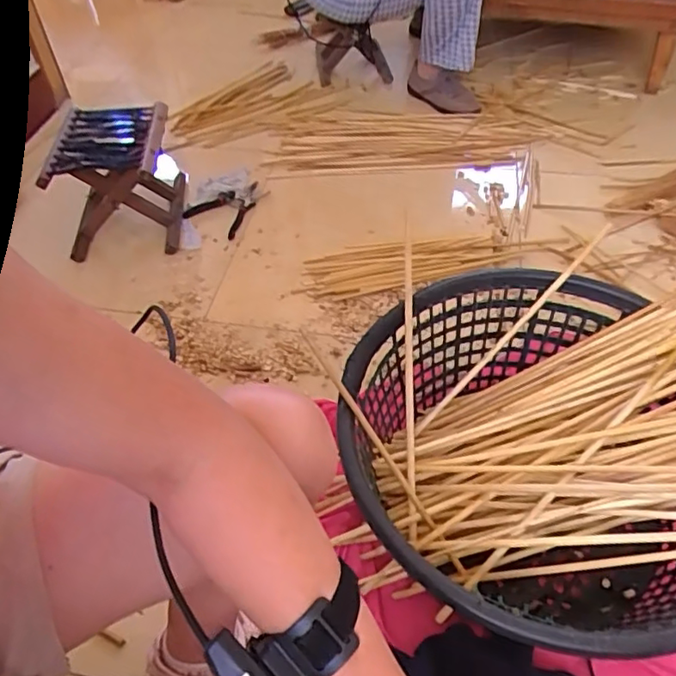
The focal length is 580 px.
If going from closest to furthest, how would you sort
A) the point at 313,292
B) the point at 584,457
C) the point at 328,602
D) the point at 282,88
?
1. the point at 328,602
2. the point at 584,457
3. the point at 313,292
4. the point at 282,88

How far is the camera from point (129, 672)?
27.90 inches

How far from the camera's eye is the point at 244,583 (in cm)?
33.8

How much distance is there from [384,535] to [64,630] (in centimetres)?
29.2

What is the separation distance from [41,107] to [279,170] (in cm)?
80.1

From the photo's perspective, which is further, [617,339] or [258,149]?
[258,149]

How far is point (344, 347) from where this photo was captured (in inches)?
41.10

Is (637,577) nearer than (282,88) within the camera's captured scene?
Yes

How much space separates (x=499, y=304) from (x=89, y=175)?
2.853 ft

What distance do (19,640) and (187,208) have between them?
1.052m

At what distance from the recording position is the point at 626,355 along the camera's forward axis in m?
0.758

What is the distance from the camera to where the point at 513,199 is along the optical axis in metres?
1.357

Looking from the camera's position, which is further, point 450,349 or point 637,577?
point 450,349

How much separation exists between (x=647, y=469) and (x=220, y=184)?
3.594 ft

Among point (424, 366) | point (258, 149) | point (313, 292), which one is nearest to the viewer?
point (424, 366)

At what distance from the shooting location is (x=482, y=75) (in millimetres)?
1706

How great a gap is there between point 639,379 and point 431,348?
0.915 feet

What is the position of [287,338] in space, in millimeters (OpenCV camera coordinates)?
(-93, 1, 1067)

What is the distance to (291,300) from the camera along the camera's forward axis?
1.141m

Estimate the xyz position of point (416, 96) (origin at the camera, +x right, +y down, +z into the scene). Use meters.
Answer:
(0.233, -0.714, 1.715)

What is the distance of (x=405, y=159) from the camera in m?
1.454

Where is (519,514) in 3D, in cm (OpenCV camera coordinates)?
(21.5, 21.0, 68.8)

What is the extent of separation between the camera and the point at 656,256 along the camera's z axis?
118.3 centimetres
